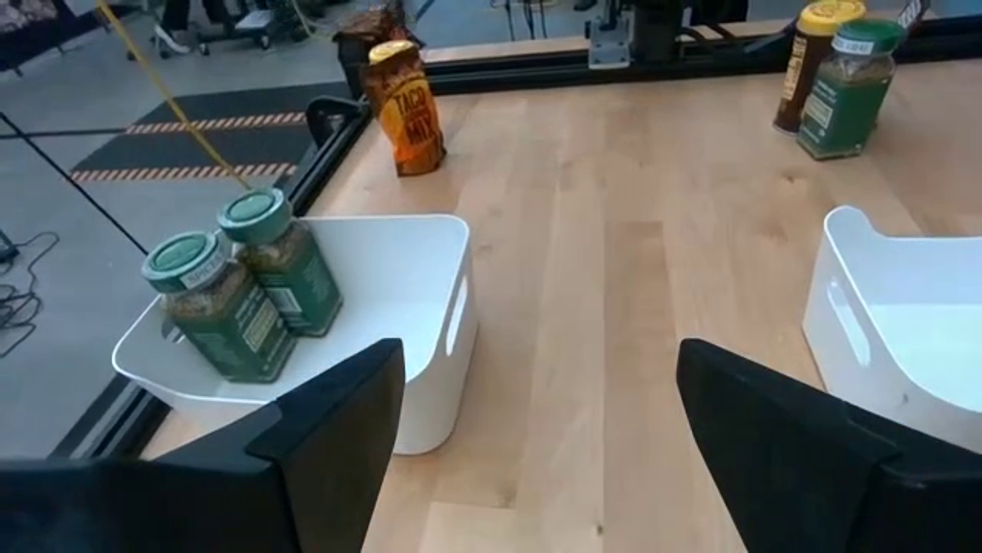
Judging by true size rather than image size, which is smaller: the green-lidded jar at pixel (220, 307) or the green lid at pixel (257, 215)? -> the green lid
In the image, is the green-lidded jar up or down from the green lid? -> down
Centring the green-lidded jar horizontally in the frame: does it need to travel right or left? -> right
